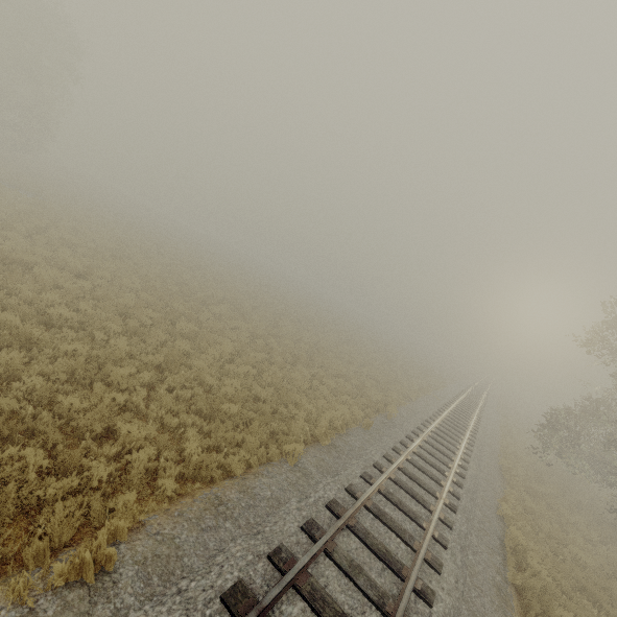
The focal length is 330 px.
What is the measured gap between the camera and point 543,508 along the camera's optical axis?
552 inches

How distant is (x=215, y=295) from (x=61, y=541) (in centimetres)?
1717

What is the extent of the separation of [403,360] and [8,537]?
1329 inches

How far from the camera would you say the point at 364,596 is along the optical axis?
221 inches

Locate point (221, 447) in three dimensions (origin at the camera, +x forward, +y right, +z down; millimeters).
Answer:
(8286, -2163, 3469)

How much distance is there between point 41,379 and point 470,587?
1028 centimetres

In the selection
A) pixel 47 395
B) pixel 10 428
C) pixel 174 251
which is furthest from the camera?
pixel 174 251

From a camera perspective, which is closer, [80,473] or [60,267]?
[80,473]

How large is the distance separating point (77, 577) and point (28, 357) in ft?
19.3

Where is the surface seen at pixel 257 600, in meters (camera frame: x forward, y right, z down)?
(4.61, -0.71, 4.06)

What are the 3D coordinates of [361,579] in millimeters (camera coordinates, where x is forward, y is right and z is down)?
(5829, 926, 4746)

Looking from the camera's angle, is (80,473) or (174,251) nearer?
(80,473)

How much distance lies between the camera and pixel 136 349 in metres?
10.3

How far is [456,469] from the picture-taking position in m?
13.0

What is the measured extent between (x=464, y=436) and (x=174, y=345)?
52.0 feet

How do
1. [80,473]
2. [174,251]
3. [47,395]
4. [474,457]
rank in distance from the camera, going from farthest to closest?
[174,251] → [474,457] → [47,395] → [80,473]

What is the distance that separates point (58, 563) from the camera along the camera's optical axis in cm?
396

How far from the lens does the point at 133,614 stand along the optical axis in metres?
3.95

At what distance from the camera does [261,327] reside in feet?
67.8

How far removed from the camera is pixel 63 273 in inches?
520

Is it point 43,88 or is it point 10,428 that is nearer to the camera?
point 10,428

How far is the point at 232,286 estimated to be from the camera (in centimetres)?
2873
